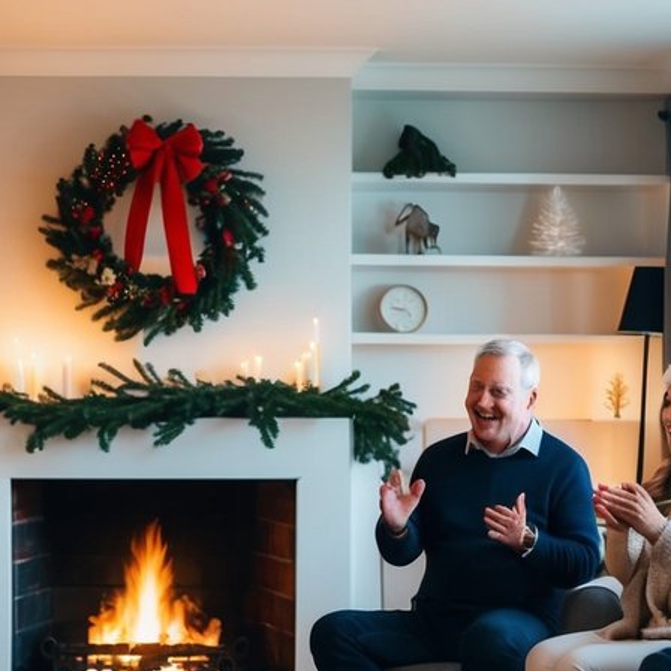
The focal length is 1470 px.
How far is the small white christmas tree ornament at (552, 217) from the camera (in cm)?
534.8
